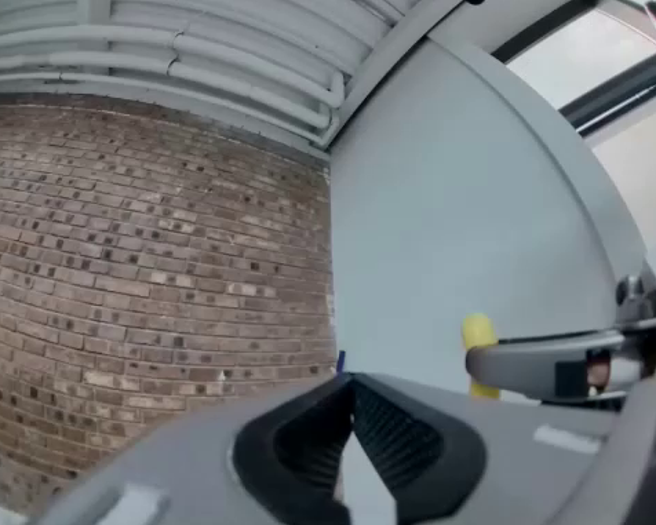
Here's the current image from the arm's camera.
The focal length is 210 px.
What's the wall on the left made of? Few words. Brick with mortar joints
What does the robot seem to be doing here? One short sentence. A second gripper on the right seems to be holding or reaching for a yellow object.
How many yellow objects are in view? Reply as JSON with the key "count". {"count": 1}
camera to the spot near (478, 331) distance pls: 12.8 centimetres
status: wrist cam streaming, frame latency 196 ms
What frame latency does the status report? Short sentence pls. The reported frame latency is 196 ms.
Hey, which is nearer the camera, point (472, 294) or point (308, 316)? point (472, 294)
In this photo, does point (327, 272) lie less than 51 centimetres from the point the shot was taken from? nope
